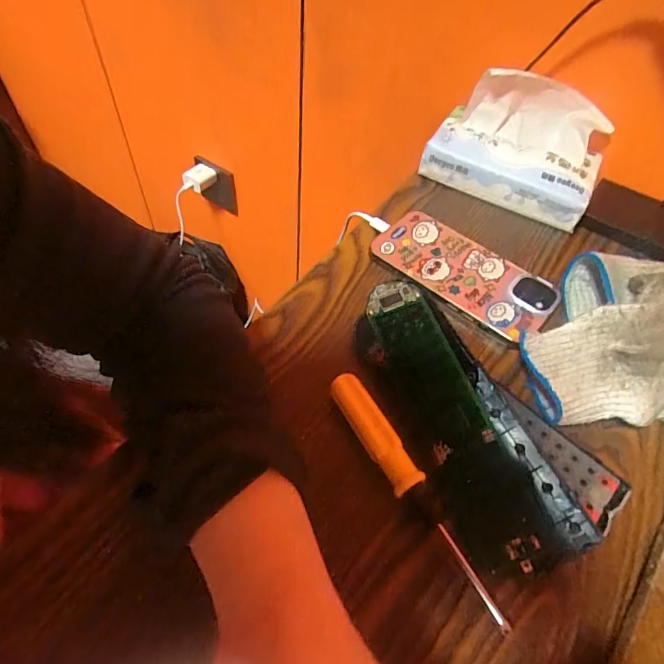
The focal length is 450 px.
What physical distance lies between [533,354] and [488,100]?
23.9cm

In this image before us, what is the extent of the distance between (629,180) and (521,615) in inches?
15.02

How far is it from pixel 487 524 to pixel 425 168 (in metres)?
0.310

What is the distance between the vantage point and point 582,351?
28.0cm

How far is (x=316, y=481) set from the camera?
0.273 meters

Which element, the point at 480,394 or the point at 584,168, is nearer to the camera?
the point at 480,394

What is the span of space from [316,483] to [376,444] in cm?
4.4

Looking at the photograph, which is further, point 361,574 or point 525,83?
point 525,83

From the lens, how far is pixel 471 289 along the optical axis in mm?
347

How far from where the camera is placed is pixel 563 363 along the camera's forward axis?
0.918 feet

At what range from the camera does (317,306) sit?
1.130ft

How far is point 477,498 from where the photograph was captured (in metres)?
0.257

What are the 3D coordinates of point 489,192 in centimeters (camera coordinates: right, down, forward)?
(14.3, -12.6, 41.3)

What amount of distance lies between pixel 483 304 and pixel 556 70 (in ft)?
0.739

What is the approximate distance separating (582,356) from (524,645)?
162 mm

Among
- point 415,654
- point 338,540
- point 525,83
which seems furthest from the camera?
point 525,83

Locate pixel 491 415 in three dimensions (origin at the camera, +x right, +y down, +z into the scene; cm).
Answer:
(9.8, 5.1, 27.8)

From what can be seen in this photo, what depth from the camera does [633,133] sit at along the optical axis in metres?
0.392

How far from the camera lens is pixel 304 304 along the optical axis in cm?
34.5

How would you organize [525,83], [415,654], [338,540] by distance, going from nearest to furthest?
[415,654], [338,540], [525,83]

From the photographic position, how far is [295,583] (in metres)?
0.183

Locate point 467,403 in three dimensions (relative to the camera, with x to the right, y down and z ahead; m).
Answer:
(0.084, 0.044, 0.281)

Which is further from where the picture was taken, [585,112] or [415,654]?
[585,112]
